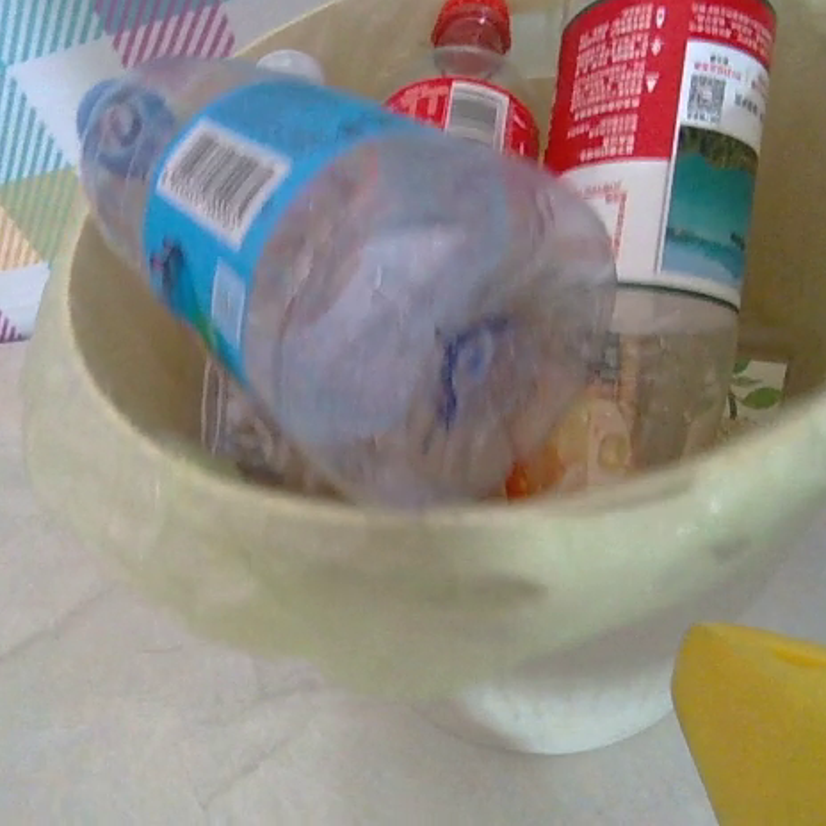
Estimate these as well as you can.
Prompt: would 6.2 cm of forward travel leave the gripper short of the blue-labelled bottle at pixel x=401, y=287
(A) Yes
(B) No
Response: (B) No

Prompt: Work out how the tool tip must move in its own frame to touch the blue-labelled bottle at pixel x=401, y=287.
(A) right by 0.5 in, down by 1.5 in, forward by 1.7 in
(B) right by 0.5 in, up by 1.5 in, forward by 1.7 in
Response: (B) right by 0.5 in, up by 1.5 in, forward by 1.7 in

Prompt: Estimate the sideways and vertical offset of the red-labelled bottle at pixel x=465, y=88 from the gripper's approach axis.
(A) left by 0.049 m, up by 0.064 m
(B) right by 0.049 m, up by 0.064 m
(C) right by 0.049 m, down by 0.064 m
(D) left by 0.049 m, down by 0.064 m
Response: (B) right by 0.049 m, up by 0.064 m

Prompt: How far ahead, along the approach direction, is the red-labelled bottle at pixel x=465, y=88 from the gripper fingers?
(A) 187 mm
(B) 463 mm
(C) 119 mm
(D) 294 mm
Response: (A) 187 mm

